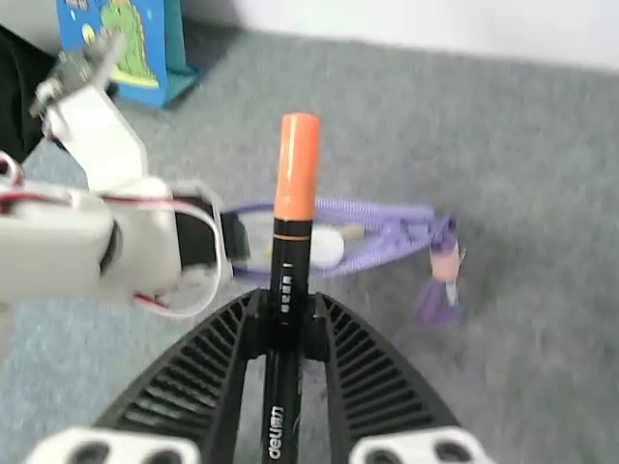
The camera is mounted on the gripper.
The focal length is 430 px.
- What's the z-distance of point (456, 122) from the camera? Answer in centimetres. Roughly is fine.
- 46 cm
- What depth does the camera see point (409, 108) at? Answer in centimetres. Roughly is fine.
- 49 cm
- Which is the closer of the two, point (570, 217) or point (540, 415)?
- Point (540, 415)
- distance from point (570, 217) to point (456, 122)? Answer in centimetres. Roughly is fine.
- 15 cm
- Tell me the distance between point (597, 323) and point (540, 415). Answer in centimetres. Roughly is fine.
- 8 cm
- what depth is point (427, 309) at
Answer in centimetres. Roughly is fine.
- 37 cm
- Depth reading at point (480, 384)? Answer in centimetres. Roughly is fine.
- 33 cm
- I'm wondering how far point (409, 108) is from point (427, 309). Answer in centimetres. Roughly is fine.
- 24 cm
